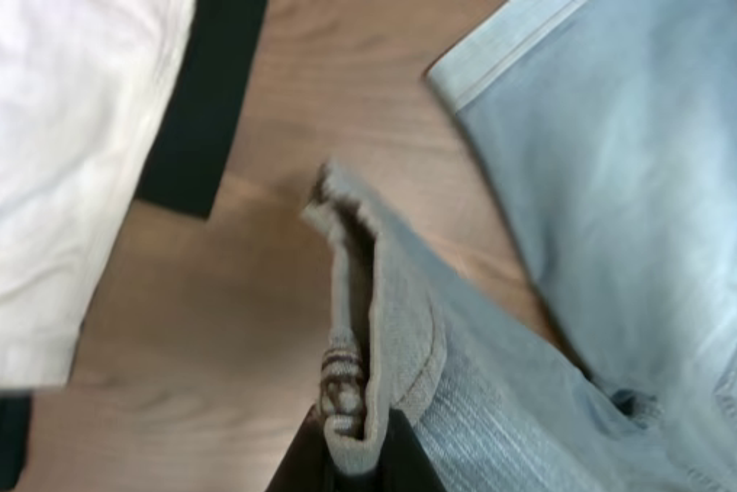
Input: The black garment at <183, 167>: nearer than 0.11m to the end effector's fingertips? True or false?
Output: false
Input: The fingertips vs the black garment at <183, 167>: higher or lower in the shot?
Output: lower
